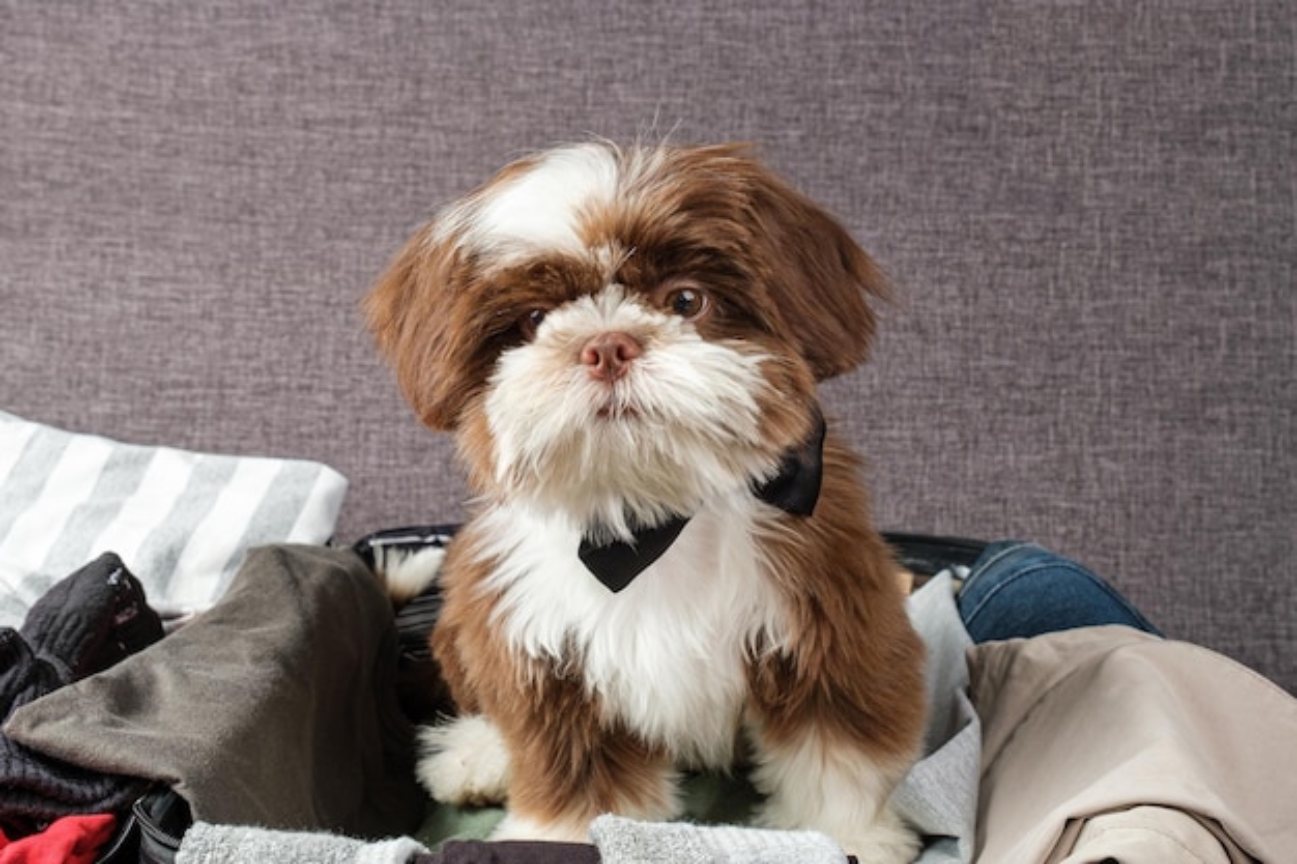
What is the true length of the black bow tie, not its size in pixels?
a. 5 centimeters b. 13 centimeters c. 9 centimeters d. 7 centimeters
c
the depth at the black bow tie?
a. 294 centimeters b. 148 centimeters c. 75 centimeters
c
